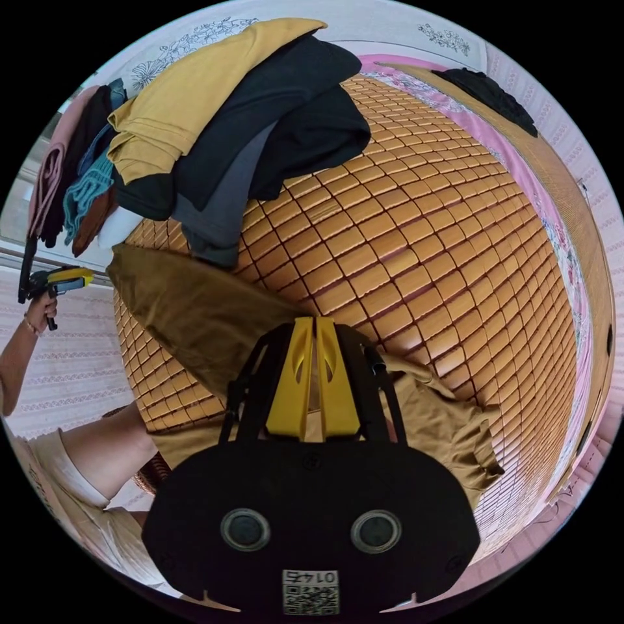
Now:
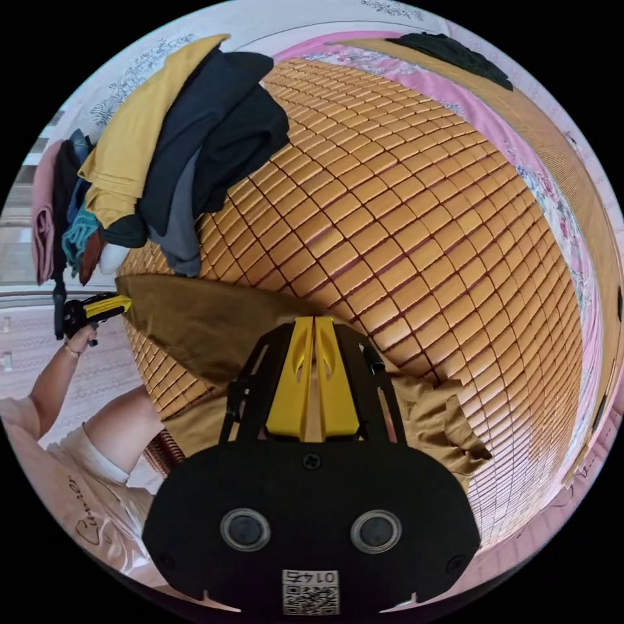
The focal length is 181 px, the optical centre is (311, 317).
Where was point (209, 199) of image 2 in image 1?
[272, 182]
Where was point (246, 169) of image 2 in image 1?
[328, 160]
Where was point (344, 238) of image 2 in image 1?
[419, 262]
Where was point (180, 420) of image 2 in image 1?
[175, 438]
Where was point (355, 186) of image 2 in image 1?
[429, 213]
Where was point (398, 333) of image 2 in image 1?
[454, 361]
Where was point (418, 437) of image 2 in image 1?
[453, 459]
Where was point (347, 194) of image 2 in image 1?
[422, 220]
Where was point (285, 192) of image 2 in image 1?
[359, 200]
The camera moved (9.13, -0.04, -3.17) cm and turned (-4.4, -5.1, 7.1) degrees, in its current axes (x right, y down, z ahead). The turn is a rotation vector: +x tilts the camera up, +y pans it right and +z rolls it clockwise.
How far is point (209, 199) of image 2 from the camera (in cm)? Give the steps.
Match in image 1: (272, 182)
Lens distortion: too large to triangulate
Depth ~ 20.0 cm
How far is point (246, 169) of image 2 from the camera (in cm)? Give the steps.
Match in image 1: (328, 160)
Lens distortion: too large to triangulate
Depth ~ 18.0 cm
